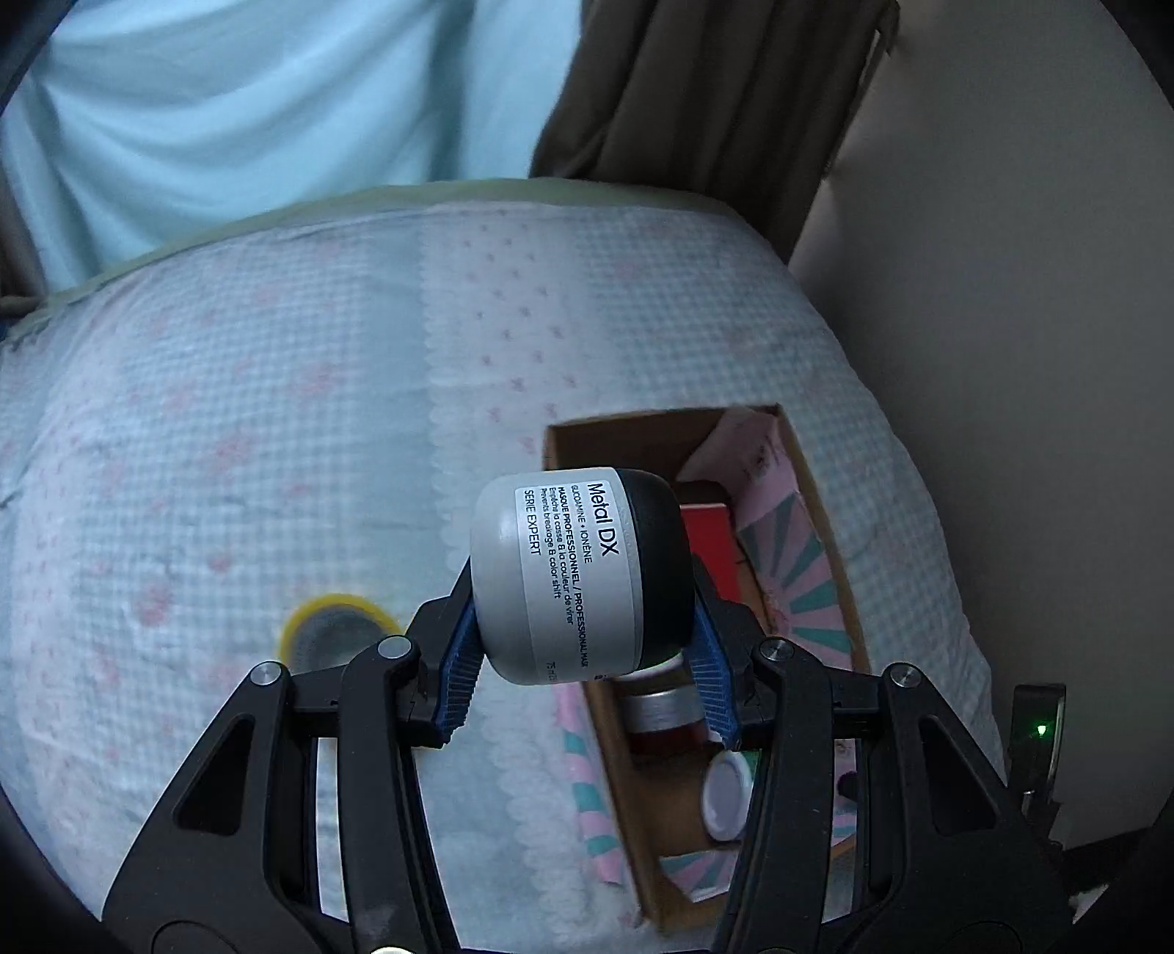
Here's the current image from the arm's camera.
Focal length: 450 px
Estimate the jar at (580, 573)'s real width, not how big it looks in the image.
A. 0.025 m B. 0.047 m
B
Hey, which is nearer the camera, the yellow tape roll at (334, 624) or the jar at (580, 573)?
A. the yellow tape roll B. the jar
B
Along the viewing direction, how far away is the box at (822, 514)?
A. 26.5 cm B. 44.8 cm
A
